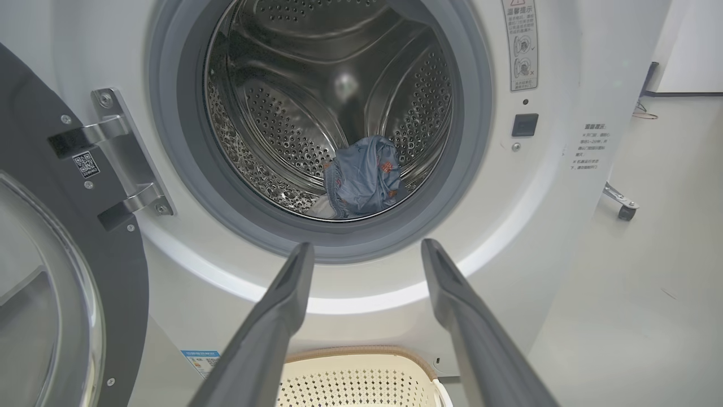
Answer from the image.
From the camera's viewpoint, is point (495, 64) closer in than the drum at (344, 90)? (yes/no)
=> Yes
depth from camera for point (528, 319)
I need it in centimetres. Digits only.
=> 41.5
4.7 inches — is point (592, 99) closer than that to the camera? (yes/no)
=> No
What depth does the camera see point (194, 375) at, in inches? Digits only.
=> 18.8
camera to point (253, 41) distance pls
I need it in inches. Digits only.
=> 21.4
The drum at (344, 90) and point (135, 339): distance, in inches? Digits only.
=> 21.4
